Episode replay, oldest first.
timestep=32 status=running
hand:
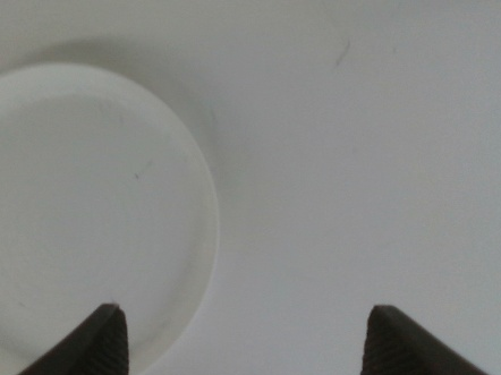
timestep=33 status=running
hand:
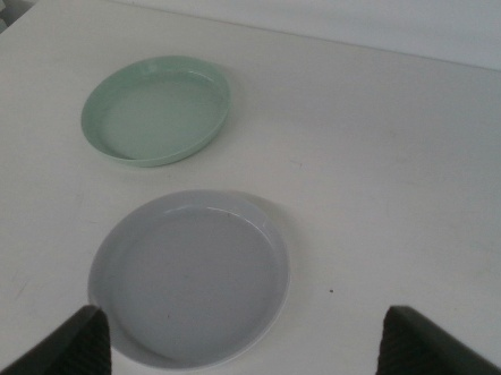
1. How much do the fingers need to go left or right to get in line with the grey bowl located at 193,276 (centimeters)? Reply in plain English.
About 2.8 cm left, I think.
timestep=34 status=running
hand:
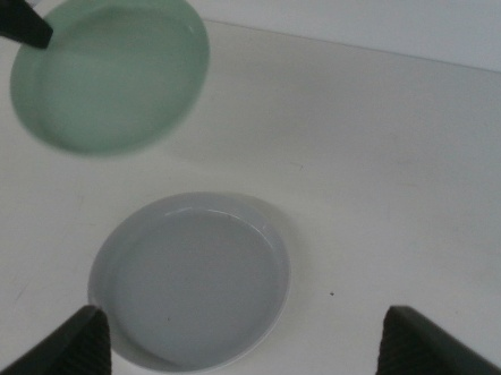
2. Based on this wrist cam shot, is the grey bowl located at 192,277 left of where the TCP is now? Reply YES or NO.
YES
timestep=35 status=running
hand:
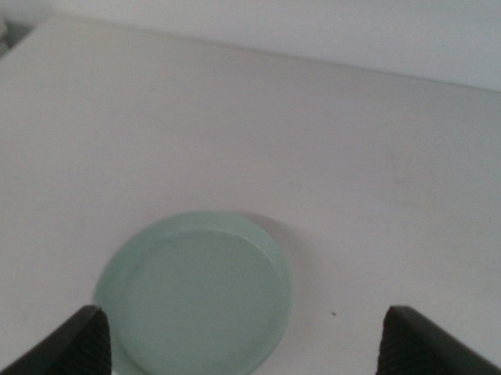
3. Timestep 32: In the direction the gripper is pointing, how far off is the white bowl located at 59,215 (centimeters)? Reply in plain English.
17.2 cm along the approach axis.
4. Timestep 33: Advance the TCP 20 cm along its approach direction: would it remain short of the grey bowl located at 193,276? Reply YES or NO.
YES
